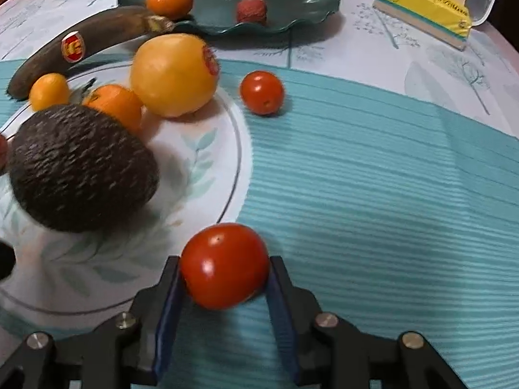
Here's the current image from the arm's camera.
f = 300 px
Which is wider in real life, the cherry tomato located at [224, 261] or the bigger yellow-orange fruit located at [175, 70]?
The bigger yellow-orange fruit
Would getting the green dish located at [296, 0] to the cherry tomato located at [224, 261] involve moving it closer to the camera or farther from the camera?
Closer
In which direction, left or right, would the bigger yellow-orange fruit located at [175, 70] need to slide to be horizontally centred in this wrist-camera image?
Right
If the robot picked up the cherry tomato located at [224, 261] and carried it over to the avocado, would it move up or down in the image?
Up
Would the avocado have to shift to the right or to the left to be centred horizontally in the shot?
Right
